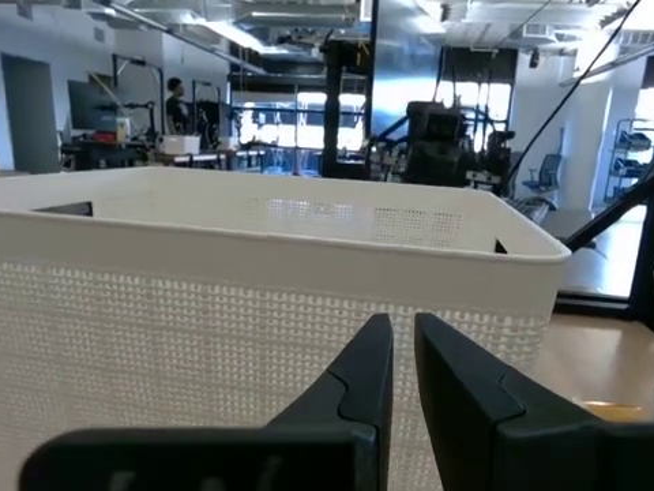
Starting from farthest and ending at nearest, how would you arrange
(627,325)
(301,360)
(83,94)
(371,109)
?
1. (83,94)
2. (371,109)
3. (627,325)
4. (301,360)

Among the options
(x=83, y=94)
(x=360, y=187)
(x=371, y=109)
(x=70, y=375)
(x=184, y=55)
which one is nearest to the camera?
(x=70, y=375)

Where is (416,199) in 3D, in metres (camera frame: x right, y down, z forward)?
(0.092, -0.047, 0.450)

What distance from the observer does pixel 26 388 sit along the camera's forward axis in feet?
0.80

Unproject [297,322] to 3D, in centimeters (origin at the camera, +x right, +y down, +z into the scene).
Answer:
(-1.2, 3.4, 19.4)

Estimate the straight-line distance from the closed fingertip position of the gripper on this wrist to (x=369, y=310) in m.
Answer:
0.08

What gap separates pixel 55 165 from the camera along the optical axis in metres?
4.79

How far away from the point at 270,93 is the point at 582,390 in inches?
215.90

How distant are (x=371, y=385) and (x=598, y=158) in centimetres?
564.8

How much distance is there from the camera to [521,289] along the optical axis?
0.17m

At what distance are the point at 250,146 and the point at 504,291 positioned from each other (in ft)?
17.35

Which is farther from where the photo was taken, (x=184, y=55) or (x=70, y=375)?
(x=184, y=55)

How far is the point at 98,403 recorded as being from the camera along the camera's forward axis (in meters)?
0.23

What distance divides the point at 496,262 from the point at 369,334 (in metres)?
0.10

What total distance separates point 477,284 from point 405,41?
127.3 cm

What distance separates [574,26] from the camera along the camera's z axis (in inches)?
183.97

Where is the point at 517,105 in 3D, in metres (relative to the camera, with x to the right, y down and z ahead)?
(2.213, -1.624, 4.991)

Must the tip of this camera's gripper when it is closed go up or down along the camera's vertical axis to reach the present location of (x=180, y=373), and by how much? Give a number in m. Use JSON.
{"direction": "down", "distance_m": 0.041}

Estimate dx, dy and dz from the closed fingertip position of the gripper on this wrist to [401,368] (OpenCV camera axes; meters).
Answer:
(0.015, 0.033, 0.082)

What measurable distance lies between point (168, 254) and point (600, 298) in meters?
0.79

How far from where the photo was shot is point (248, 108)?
210.21 inches

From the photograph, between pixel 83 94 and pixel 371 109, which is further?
pixel 83 94

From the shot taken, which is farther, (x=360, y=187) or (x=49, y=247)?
(x=360, y=187)

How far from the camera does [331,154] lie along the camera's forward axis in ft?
4.48

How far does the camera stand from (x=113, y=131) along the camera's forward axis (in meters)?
4.59

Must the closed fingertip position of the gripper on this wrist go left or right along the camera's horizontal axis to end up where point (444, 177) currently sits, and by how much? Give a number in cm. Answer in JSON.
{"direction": "right", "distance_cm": 13.2}

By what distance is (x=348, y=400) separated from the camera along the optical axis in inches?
2.51
